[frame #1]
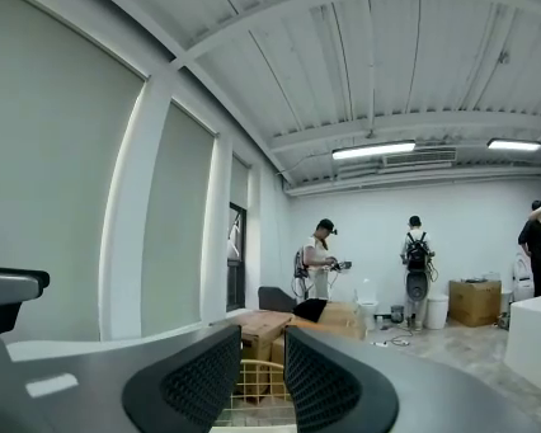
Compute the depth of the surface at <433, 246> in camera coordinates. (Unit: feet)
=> 9.1 feet or so.
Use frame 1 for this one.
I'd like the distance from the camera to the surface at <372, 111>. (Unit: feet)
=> Estimated at 6.2 feet.
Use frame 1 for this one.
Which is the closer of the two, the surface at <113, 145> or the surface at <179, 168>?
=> Going with the surface at <113, 145>.
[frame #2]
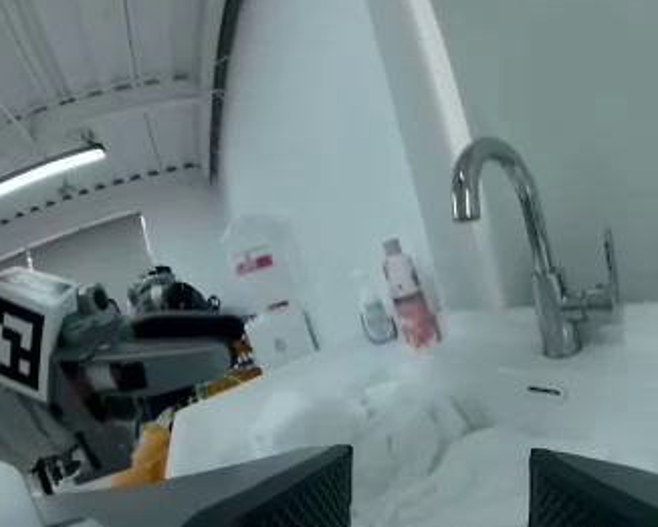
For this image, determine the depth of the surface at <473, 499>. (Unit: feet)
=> That's 0.7 feet.
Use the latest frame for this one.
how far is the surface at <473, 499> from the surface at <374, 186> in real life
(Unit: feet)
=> I get 2.0 feet.
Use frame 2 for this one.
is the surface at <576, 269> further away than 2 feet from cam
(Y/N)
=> N
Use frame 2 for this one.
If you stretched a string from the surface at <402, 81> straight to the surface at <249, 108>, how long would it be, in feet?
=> They're about 4.4 feet apart.
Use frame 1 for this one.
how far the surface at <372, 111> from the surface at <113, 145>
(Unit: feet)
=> Close to 8.2 feet.
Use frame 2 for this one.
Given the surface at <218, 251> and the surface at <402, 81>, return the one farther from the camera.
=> The surface at <218, 251> is the more distant one.
